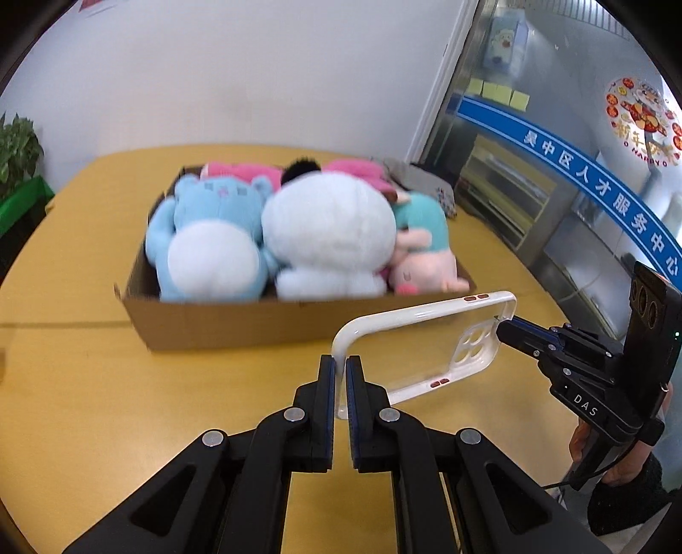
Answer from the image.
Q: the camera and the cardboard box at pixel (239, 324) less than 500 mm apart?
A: Yes.
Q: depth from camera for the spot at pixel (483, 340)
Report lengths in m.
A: 0.187 m.
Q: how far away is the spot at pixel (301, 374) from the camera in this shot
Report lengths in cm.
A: 26.8 cm.
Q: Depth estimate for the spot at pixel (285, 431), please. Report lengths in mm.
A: 66 mm.
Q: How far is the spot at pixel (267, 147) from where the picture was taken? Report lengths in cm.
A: 80.4 cm.
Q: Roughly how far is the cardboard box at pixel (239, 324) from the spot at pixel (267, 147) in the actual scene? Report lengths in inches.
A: 31.4 in.
